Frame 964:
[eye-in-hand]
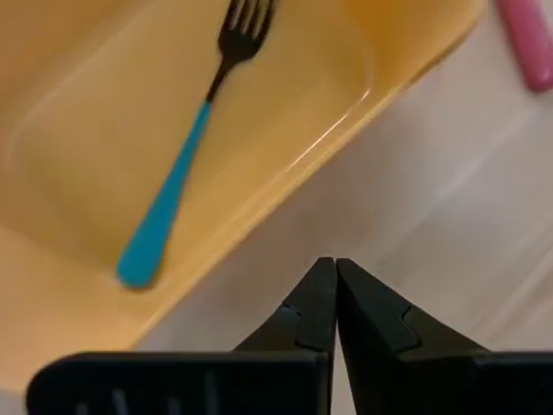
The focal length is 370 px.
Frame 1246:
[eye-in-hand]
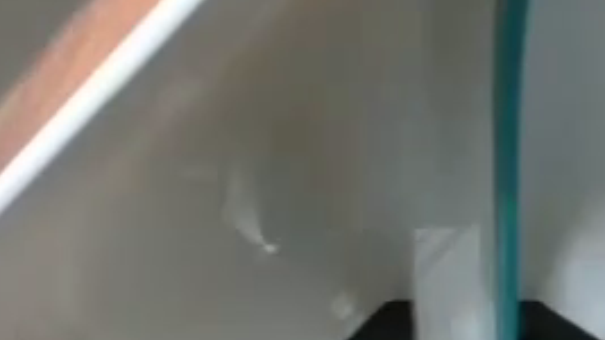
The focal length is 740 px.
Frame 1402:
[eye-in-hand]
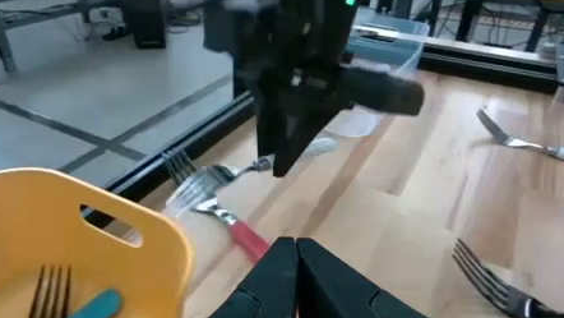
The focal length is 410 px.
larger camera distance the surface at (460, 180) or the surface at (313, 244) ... the surface at (460, 180)
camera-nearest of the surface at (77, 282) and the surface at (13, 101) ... the surface at (77, 282)
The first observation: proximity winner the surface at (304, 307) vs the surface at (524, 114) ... the surface at (304, 307)
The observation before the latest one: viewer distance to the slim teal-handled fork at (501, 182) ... 4 inches
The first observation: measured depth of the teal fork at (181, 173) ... 7 inches
